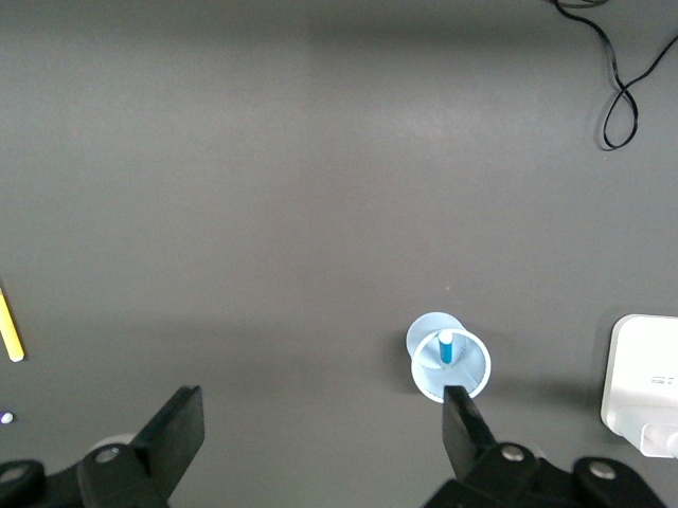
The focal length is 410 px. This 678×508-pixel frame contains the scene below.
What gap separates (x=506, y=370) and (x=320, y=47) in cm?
49.8

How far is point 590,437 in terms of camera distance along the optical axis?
570 mm

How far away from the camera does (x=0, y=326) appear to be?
1.902 ft

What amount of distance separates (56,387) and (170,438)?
0.615 m

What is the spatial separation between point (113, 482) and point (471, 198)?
511 mm

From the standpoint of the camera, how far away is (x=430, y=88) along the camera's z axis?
522 mm

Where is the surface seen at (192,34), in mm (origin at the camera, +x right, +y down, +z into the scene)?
(-194, -287, 527)

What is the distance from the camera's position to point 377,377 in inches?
22.54

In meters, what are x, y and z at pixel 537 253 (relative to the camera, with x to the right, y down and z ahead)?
(0.259, -0.003, 0.541)

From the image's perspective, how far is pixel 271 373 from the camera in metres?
0.579

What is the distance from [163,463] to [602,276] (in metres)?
0.581

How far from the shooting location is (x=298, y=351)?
573mm

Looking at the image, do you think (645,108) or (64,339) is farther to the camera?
(64,339)

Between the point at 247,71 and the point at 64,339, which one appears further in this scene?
the point at 64,339

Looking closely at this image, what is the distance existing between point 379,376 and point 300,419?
0.131 meters

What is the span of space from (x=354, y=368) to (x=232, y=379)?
6.88 inches

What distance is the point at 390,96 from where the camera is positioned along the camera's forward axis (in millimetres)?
525

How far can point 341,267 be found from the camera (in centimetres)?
55.5

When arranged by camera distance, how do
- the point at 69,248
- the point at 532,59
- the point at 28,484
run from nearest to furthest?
1. the point at 28,484
2. the point at 532,59
3. the point at 69,248

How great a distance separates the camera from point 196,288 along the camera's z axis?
1.866 feet

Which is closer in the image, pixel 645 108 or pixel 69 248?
pixel 645 108

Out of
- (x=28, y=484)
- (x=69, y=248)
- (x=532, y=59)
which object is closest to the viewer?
(x=28, y=484)

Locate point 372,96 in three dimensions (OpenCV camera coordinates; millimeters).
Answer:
(39, -205, 526)
